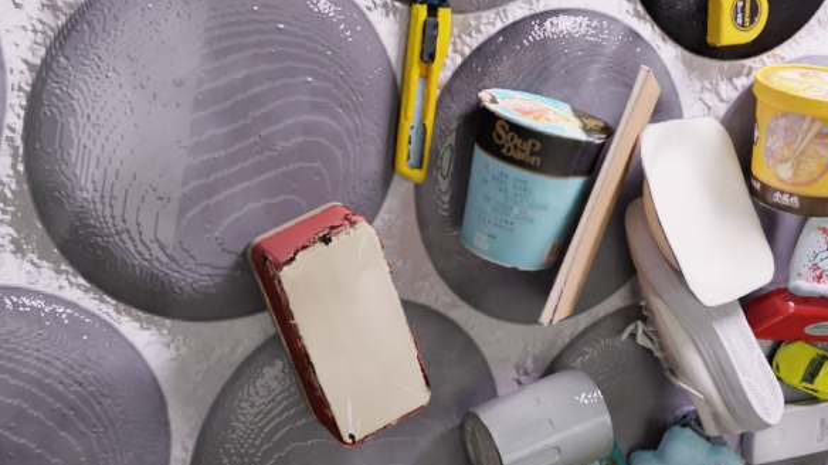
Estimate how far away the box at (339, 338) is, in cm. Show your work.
Edge pixels: (302, 214), (392, 426)
Real size ≈ 17.1 cm
Apparent size = √((392 - 302)² + (426 - 214)²) = 230 px
Focal length ≈ 1300 px
Distance from the camera = focal length × real size / apparent size = 1300 × 17.1 / 230 = 96.7 cm
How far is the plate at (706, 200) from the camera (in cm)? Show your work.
Edge pixels: (668, 120), (733, 301)
Real size ≈ 16.6 cm
Apparent size = √((733 - 668)² + (301 - 120)²) = 192 px
Distance from the camera = focal length × real size / apparent size = 1300 × 16.6 / 192 = 112.4 cm
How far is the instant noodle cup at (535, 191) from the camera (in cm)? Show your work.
Edge pixels: (547, 96), (507, 268)
Real size ≈ 13.8 cm
Apparent size = √((547 - 507)² + (268 - 96)²) = 177 px
Distance from the camera = focal length × real size / apparent size = 1300 × 13.8 / 177 = 101.4 cm
